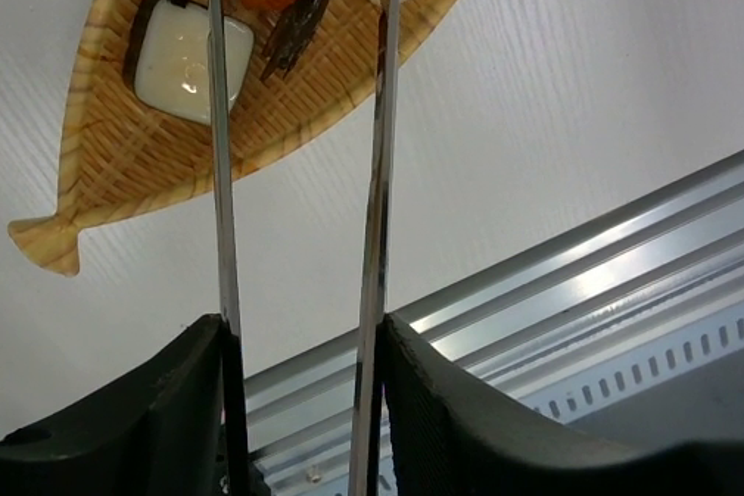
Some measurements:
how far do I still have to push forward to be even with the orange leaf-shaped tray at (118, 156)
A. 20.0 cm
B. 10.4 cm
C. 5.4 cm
B
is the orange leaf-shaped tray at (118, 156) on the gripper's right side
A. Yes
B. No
B
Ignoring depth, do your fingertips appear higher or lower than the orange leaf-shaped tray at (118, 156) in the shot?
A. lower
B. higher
A
